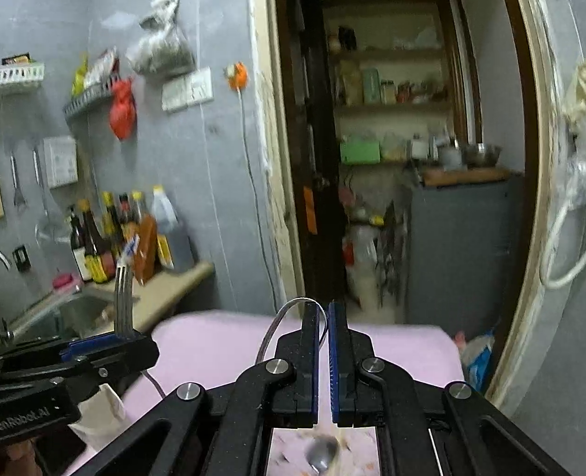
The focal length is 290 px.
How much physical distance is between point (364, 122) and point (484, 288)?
135.8 centimetres

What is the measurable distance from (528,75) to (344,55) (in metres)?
1.43

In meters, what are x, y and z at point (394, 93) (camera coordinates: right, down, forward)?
(0.666, -0.980, 1.655)

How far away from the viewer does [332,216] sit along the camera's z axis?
1505 millimetres

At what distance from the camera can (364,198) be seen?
76.91 inches

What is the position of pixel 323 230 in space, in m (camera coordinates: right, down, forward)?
(0.167, -0.043, 1.535)

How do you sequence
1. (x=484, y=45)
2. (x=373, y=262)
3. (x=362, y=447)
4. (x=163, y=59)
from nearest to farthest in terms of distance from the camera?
1. (x=362, y=447)
2. (x=163, y=59)
3. (x=484, y=45)
4. (x=373, y=262)

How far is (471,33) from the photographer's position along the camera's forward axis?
43.23 inches

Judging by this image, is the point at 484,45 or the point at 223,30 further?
the point at 484,45

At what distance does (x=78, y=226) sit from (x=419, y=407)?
1034mm

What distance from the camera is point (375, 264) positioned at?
165.5 cm

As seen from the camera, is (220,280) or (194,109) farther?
(220,280)

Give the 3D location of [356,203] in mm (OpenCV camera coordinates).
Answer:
(450, -243, 1971)

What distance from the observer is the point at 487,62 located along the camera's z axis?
1013 mm

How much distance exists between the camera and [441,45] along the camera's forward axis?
4.503 feet

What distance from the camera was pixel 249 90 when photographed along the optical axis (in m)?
0.64

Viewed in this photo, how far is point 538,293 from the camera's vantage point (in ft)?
1.84

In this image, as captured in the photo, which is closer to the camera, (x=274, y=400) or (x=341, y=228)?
(x=274, y=400)

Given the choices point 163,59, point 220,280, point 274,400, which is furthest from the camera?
point 220,280

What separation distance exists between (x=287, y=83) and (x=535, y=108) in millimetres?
683

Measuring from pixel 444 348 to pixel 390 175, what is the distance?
165.8cm

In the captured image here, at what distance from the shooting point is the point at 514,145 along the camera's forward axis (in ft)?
2.98

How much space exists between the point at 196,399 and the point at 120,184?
1.03 metres
